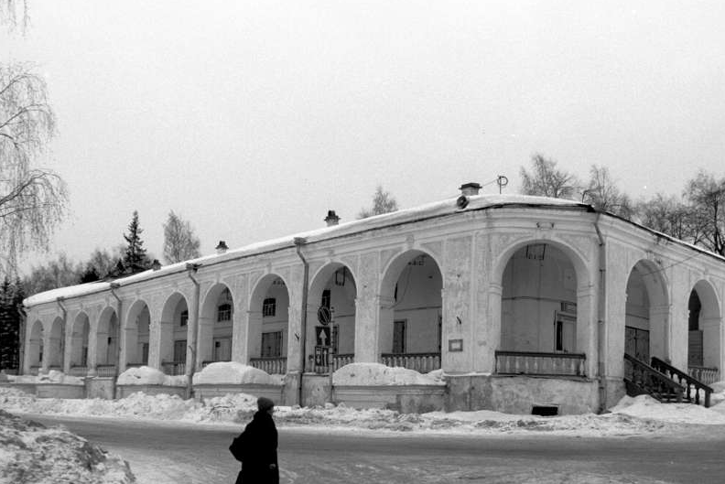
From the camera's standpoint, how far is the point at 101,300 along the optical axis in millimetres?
46643

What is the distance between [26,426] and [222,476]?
296cm

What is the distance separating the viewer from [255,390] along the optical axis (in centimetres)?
2978

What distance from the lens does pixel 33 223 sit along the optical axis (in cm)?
1369

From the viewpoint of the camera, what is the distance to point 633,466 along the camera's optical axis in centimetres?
1241

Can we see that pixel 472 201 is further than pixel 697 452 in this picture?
Yes

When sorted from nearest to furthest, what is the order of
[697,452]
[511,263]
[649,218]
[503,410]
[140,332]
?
[697,452] → [503,410] → [511,263] → [140,332] → [649,218]

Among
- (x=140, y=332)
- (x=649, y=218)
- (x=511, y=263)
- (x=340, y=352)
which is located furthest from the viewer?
(x=649, y=218)

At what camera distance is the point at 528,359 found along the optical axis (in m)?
24.3

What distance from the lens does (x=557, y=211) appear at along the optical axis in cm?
2459

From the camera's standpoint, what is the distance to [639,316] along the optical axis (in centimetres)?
3183

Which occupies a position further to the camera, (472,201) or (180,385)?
(180,385)

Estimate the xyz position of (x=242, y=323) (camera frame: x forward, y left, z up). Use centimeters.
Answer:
(3451, 485, -329)

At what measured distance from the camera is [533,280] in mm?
27692

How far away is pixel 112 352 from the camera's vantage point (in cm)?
5112

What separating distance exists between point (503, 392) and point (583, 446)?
734 cm

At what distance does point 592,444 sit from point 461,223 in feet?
32.4

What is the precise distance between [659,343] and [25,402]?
27.5 m

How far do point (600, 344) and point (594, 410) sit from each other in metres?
1.97

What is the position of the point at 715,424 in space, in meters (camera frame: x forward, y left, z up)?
(21.86, -9.22, -4.79)

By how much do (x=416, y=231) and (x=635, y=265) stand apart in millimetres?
7809

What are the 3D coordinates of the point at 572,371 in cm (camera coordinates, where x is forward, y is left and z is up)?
(2423, -604, -374)
